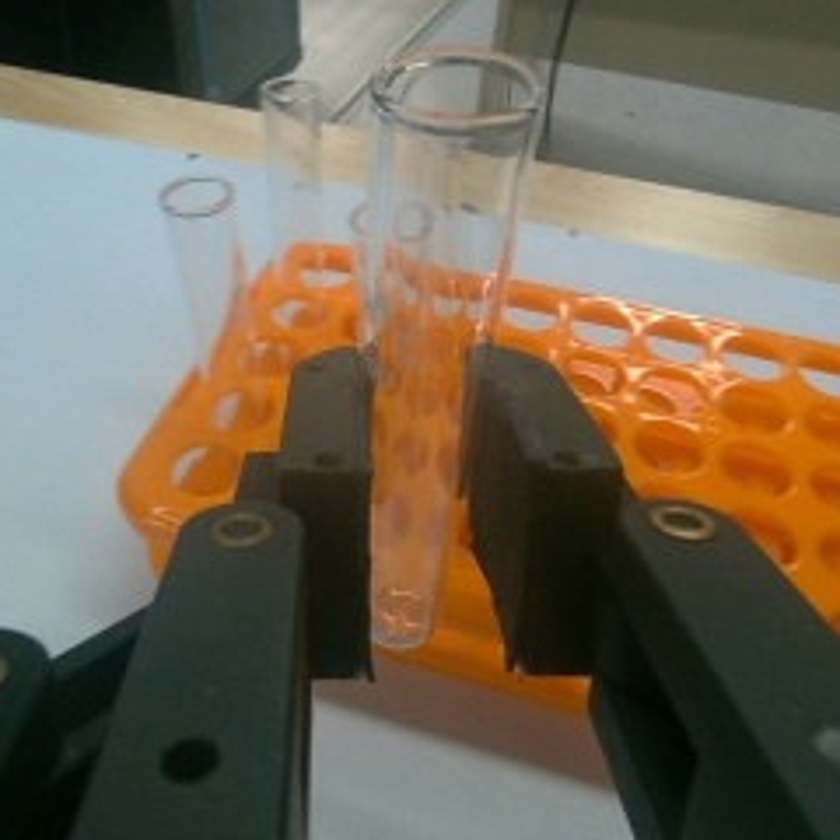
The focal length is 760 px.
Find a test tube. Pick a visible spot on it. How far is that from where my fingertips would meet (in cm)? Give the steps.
Where the fingertips would meet: at (423, 464), depth ≈ 11.2 cm
Test tube: at (197, 201), depth ≈ 15.6 cm
Forward = object depth - fingertip depth = 15.6 - 11.2 = 4.4 cm
Right of the fingertips ≈ -4.3 cm
Down from the fingertips ≈ -5.1 cm
Distance = √(forward² + right² + down²) = √(4.4² + (-4.3)² + (-5.1)²) = 8.0 cm
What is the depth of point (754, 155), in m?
1.887
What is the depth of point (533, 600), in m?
0.081
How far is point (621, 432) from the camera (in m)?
0.204
